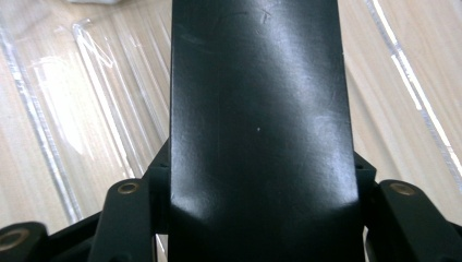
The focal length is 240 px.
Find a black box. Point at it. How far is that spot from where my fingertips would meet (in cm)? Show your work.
Where the fingertips would meet: pixel (249, 144), depth ≈ 11.2 cm
Black box: pixel (256, 109), depth ≈ 7.0 cm
Ahead = object depth - fingertip depth = 7.0 - 11.2 = -4.2 cm
Right of the fingertips ≈ -0.1 cm
Down from the fingertips ≈ -1.3 cm
Total distance = sqrt(ahead^2 + right^2 + down^2) = sqrt((-4.2)^2 + (-0.1)^2 + (-1.3)^2) = 4.4 cm
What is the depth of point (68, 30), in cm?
17.1
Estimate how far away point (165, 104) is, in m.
0.171
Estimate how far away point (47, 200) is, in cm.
15.5
